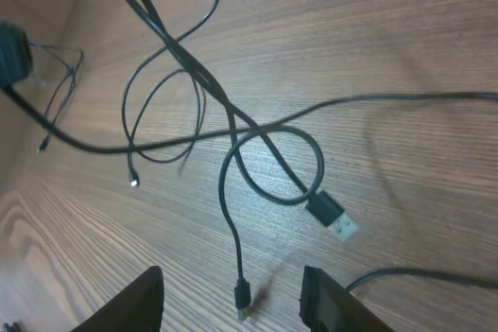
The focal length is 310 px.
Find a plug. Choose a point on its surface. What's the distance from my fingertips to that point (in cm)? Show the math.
Where the fingertips would meet: at (236, 282), depth ≈ 9.5 cm
Plug: at (243, 288), depth ≈ 25.0 cm
Forward = object depth - fingertip depth = 25.0 - 9.5 = 15.5 cm
Right of the fingertips ≈ 0.5 cm
Down from the fingertips ≈ 6.2 cm
Distance = √(forward² + right² + down²) = √(15.5² + 0.5² + 6.2²) = 16.7 cm
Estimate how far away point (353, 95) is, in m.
0.25
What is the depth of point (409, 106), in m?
0.22
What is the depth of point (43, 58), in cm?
81.9
